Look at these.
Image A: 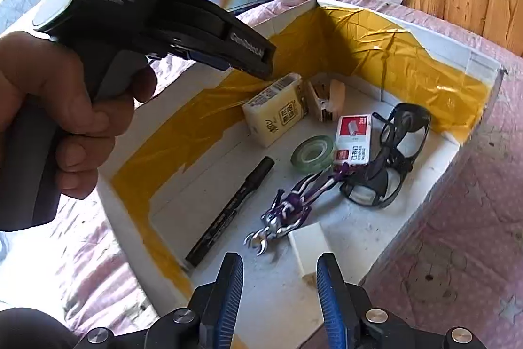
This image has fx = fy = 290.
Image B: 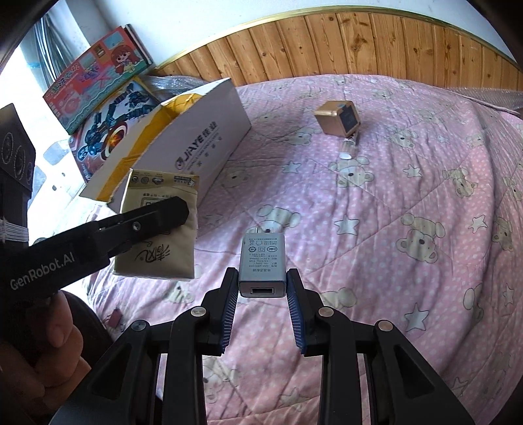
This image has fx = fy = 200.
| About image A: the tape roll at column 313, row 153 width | 5cm |
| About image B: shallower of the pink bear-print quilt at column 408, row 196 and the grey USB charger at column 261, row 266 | The grey USB charger |
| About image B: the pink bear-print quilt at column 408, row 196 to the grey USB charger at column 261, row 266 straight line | 20cm |
